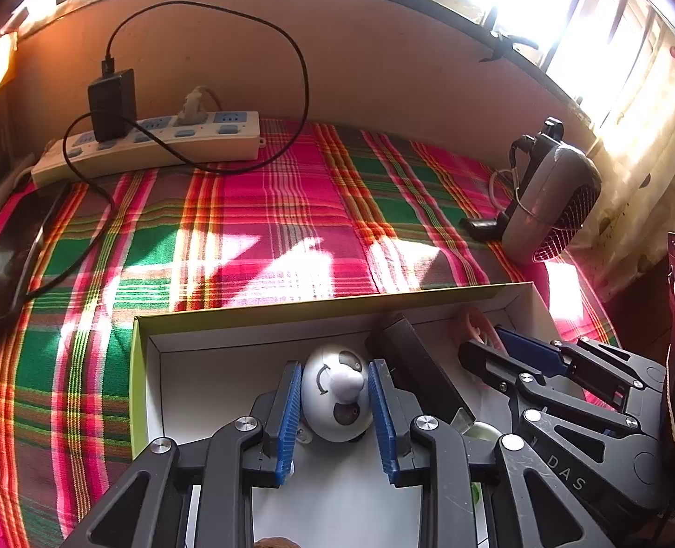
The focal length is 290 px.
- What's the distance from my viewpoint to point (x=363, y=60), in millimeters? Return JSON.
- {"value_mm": 285}
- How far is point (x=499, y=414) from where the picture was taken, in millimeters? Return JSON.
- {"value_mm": 141}
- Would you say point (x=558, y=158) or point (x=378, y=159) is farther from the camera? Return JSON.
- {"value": "point (x=378, y=159)"}
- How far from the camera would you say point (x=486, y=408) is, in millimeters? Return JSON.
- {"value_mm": 141}
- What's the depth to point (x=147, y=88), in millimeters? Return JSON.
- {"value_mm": 237}
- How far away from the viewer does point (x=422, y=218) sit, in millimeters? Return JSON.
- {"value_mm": 250}
